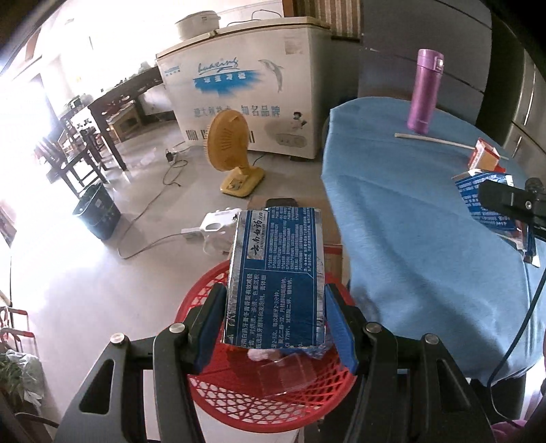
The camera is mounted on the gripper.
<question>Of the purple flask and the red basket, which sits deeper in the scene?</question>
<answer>Looking at the purple flask and the red basket, the one further back is the purple flask.</answer>
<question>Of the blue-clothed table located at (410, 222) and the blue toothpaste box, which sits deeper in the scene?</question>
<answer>Looking at the blue-clothed table and the blue toothpaste box, the one further back is the blue-clothed table.</answer>
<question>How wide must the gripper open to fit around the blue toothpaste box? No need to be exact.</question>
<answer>The blue toothpaste box measures 5 centimetres across.</answer>
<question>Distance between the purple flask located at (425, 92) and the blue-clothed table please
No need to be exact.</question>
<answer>Measured in 3D, the distance from the purple flask to the blue-clothed table is 35 centimetres.</answer>
